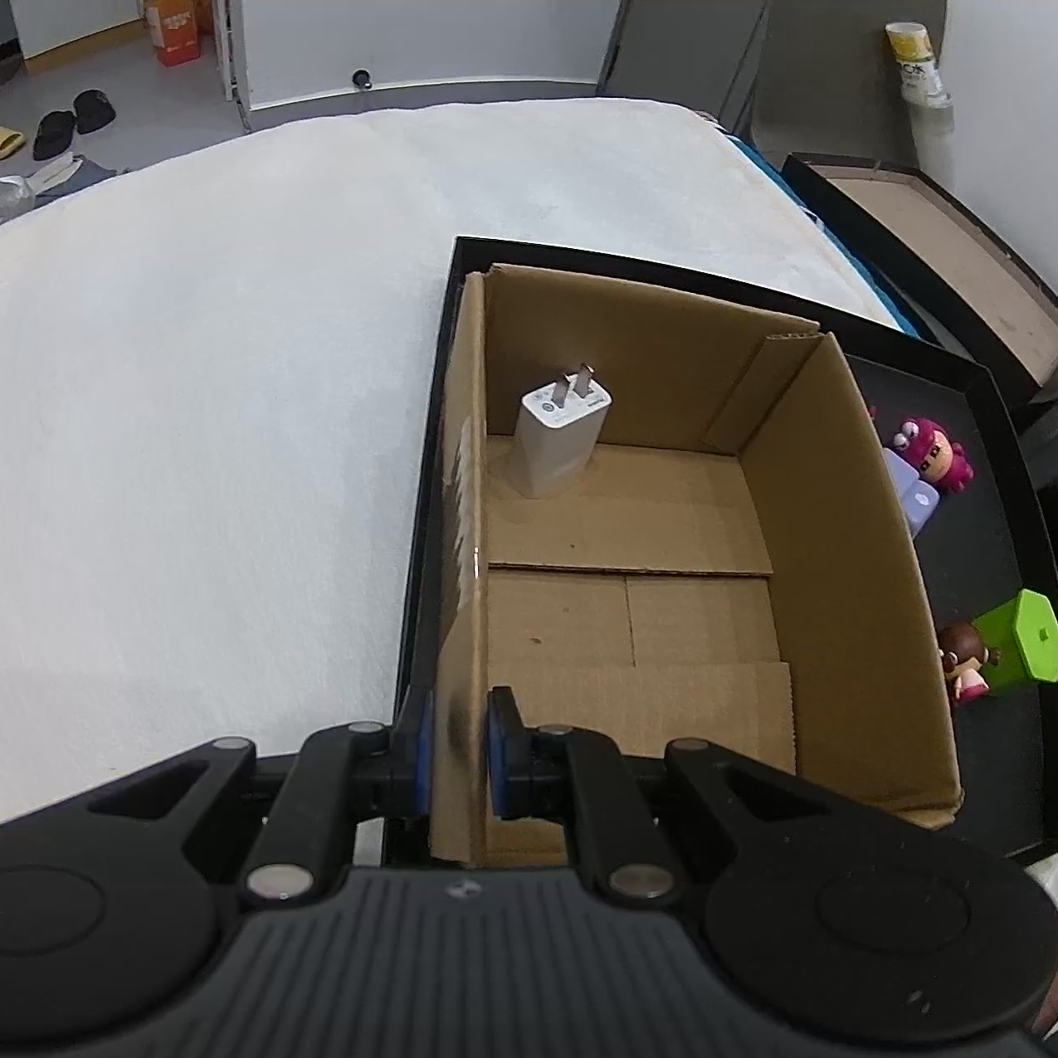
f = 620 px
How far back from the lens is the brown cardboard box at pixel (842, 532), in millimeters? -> 200 millimeters
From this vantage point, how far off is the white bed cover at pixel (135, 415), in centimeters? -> 27.5 centimeters
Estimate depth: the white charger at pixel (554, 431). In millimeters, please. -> 223 millimeters
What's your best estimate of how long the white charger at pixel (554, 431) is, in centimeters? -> 5.3 centimeters
